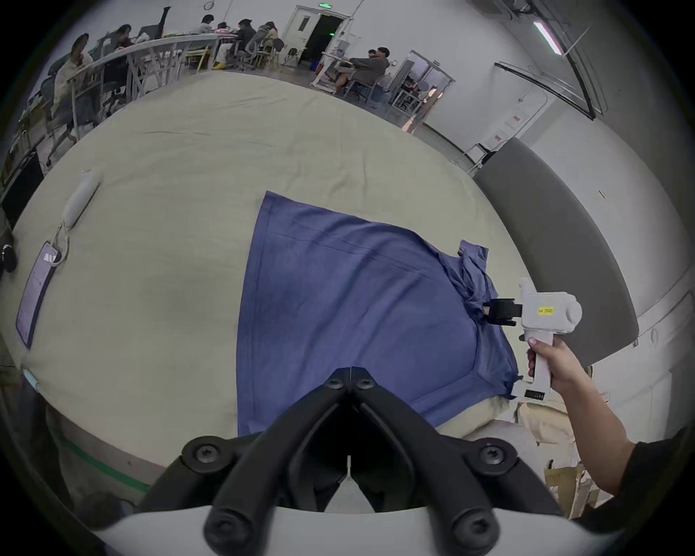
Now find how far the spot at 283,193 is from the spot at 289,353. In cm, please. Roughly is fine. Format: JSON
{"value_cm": 26}

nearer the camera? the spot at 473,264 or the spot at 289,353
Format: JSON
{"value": "spot at 289,353"}

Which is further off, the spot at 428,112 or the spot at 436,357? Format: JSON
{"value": "spot at 428,112"}

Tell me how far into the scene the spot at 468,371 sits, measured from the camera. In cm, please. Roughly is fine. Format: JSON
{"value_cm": 32}

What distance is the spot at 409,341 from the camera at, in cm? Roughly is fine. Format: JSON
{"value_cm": 29}

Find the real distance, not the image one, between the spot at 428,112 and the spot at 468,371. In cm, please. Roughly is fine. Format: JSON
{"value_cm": 782}

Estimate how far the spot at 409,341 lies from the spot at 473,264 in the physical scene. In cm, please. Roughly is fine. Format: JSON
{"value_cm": 33}

